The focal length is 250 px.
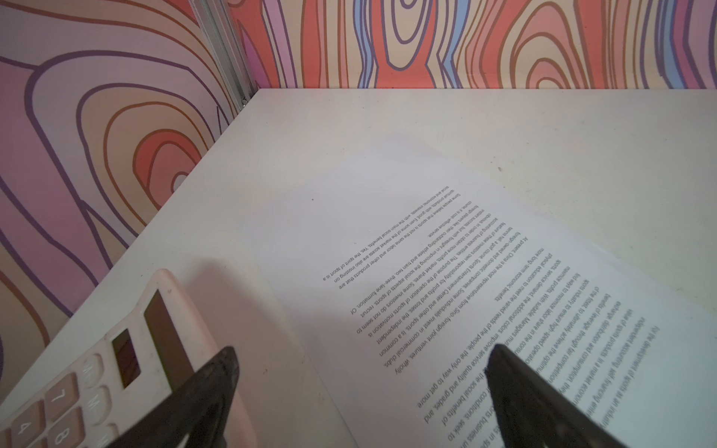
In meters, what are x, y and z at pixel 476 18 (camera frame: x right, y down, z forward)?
(0.154, -0.250, 0.334)

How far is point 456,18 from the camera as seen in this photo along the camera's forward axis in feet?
1.105

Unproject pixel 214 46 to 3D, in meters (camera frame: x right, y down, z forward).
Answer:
(-0.220, -0.244, 0.378)

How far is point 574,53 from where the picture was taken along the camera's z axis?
1.121 ft

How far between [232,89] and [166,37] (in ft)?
0.356

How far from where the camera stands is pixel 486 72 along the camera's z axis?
37.4 centimetres

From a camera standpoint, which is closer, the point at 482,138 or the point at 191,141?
the point at 482,138

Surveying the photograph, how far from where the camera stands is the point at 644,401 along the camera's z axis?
5.19 inches

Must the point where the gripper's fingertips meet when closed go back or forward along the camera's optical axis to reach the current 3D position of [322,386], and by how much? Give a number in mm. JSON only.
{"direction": "forward", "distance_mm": 55}

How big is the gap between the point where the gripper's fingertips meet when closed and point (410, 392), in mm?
71

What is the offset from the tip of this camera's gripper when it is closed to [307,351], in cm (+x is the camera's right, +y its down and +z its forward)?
(-3.3, 2.8, 6.7)

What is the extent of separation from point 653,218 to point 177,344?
341 millimetres

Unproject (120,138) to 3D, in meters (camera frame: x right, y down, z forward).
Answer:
(-0.256, -0.081, 0.267)

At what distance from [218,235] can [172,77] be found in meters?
0.236

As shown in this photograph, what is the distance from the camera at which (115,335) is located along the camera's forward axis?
0.147m

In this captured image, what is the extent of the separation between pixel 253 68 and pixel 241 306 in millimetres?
397

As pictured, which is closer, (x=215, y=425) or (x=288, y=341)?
(x=215, y=425)

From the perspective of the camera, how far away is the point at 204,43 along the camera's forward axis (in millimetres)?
364

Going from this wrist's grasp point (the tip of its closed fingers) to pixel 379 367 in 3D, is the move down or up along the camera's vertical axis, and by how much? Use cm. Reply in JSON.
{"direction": "down", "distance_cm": 3.3}

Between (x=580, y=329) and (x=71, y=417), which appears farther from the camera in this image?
(x=580, y=329)

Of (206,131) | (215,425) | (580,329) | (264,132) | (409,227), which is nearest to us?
(215,425)

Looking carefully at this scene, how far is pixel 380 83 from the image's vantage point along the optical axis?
0.410m

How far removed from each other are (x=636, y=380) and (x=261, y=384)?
21.2 centimetres

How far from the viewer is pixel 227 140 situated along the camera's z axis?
0.320m

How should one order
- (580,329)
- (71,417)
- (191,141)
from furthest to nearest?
(191,141) > (580,329) > (71,417)

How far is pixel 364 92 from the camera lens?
37.3cm

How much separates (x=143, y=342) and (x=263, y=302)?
67 mm
